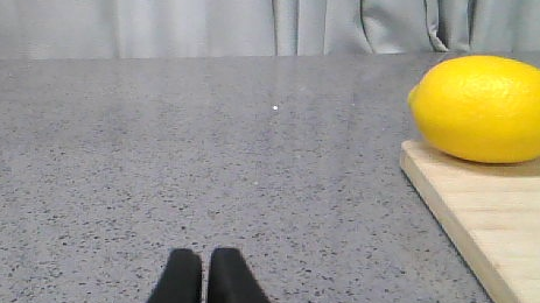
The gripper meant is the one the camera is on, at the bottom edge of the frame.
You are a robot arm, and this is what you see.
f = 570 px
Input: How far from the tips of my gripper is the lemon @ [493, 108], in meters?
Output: 0.262 m.
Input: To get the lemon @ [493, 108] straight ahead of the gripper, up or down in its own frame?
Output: Down.
